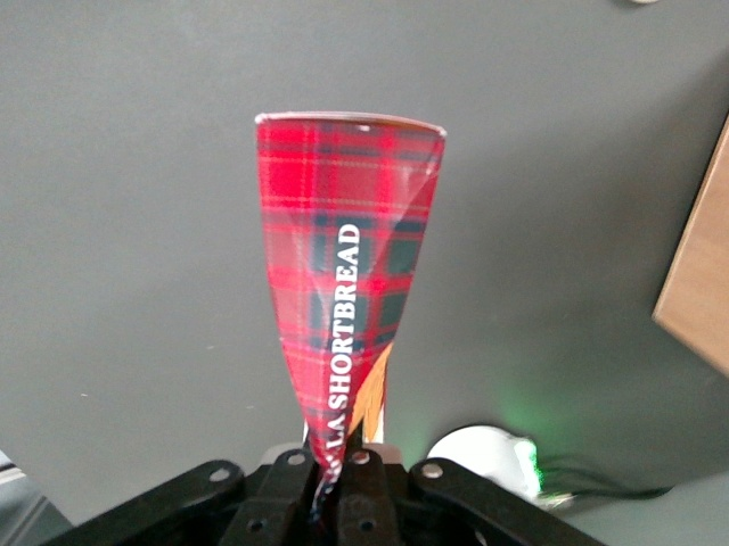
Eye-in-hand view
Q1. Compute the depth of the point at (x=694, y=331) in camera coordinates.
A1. Approximately 20 in

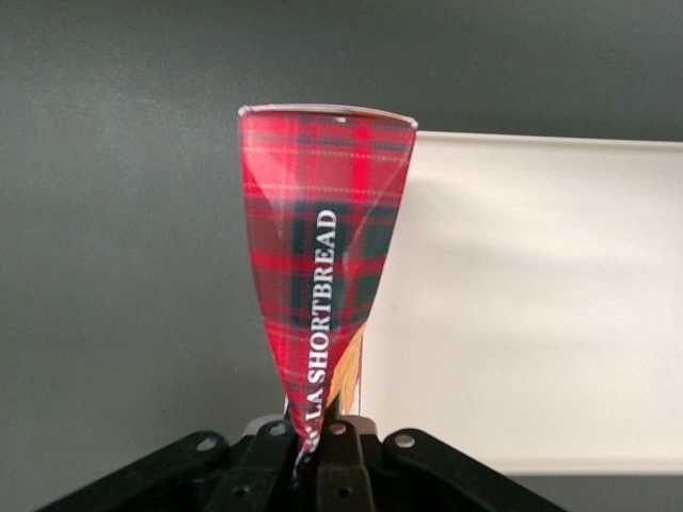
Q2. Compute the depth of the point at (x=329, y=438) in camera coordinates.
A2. Approximately 4 in

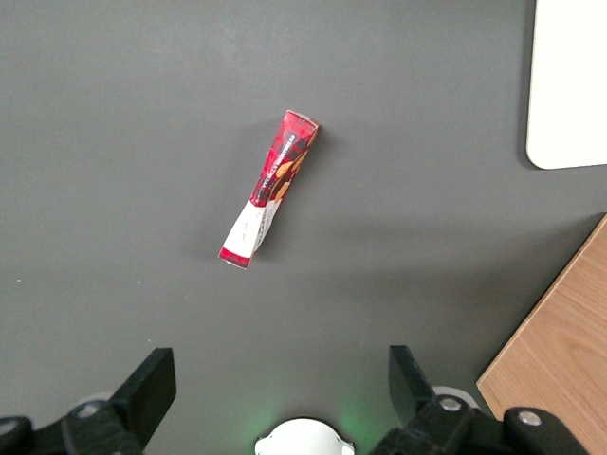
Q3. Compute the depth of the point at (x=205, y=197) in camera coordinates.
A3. Approximately 22 in

